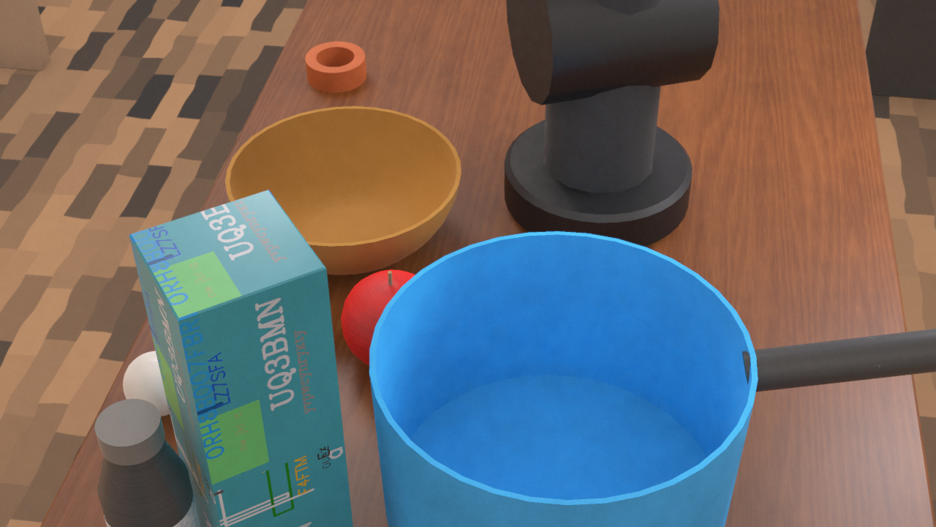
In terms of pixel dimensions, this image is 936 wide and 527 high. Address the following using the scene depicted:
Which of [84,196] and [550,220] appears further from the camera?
[84,196]

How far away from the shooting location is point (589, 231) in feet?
2.93

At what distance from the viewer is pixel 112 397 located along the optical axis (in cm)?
80.6

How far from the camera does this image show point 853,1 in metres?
1.18

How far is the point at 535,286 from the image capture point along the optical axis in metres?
0.77

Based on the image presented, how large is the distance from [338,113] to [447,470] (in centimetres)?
40.6

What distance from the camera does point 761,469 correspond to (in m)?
0.76

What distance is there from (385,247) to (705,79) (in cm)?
37.9

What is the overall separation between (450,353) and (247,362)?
0.717 ft

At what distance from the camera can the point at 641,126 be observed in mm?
878

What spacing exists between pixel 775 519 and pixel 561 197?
0.28m

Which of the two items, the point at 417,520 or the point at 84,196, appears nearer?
the point at 417,520

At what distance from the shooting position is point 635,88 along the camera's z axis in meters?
0.85

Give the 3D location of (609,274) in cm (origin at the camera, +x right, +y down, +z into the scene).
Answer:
(8.3, 0.6, 75.3)

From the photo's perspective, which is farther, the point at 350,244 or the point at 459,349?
the point at 350,244

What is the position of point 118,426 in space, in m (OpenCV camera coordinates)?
(-0.162, 0.075, 0.598)

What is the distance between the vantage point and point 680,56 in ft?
2.73

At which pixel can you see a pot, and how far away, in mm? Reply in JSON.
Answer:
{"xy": [580, 386], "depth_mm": 804}
